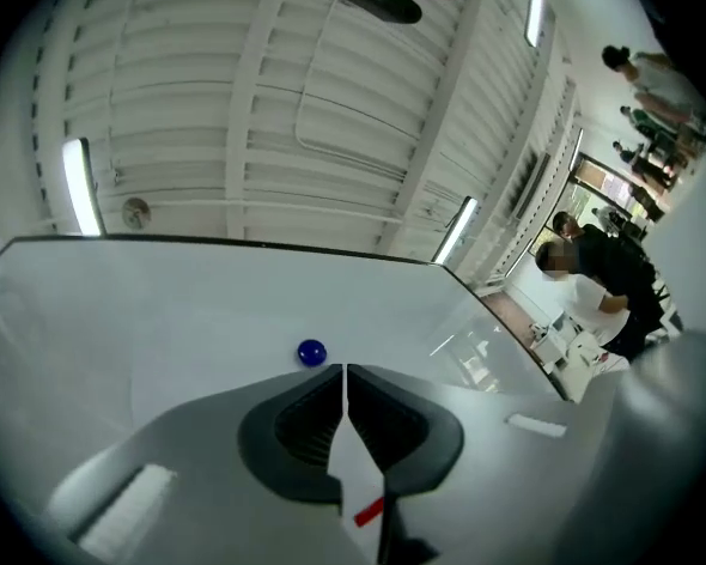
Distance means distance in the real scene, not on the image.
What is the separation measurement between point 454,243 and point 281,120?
1.976m

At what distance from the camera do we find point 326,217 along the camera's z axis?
4.981ft

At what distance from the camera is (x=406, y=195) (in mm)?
1589

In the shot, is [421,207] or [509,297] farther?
[509,297]

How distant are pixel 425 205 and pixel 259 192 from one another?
1700mm

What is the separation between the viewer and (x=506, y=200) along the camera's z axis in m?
2.321

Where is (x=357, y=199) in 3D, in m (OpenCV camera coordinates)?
(0.042, -0.744, 1.519)

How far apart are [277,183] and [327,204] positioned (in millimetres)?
447

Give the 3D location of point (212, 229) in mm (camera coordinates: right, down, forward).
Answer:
(-1096, -411, 1149)

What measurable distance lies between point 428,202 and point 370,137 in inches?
40.97

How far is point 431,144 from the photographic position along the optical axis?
125.8cm

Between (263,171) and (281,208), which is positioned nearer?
(263,171)

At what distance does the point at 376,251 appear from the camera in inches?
81.27

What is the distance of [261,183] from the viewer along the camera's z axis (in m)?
1.104

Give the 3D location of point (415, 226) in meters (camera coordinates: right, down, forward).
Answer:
(0.760, -0.665, 2.060)

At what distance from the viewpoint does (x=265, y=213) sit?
1.264 metres

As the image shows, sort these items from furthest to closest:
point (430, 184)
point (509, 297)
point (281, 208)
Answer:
point (509, 297)
point (430, 184)
point (281, 208)

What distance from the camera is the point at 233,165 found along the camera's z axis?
0.850m

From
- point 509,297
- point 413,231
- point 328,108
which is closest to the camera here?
point 328,108

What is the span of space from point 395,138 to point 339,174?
58.3 centimetres

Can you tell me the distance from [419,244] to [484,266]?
6.892 ft

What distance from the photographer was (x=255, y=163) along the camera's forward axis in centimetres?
99.5

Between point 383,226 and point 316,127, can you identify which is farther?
point 383,226
